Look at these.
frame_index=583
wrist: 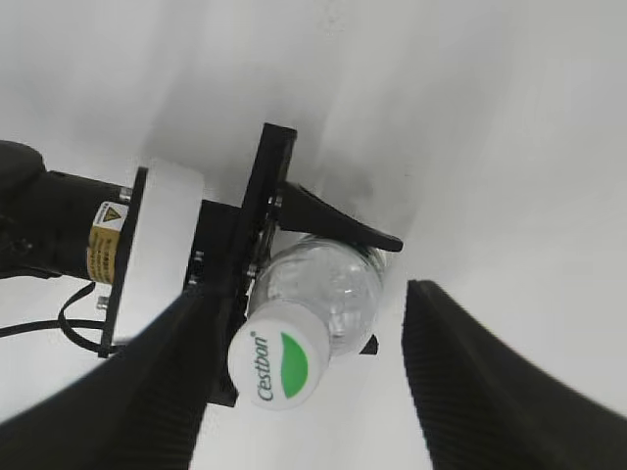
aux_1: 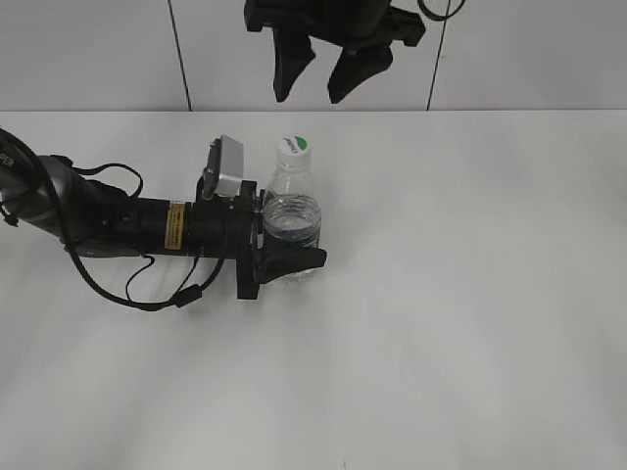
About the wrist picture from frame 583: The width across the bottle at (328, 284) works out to 53 millimeters.
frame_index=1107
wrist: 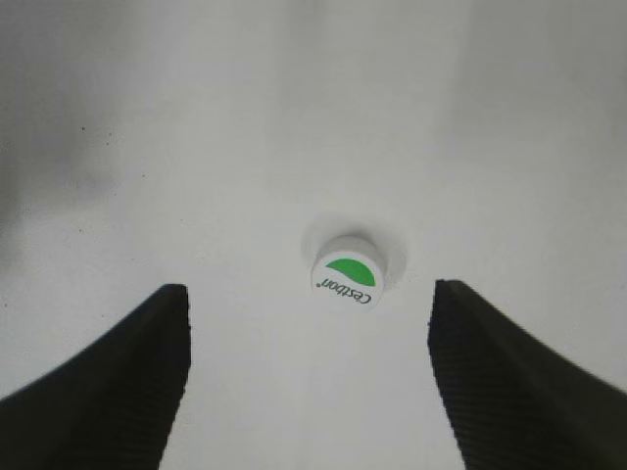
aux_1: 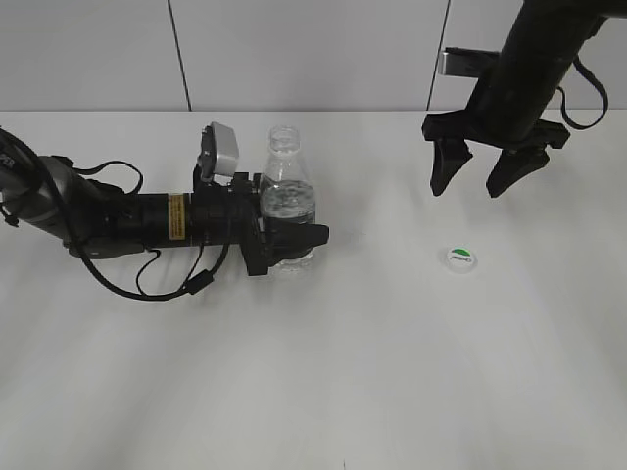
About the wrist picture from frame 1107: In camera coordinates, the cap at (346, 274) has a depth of 188 millimeters.
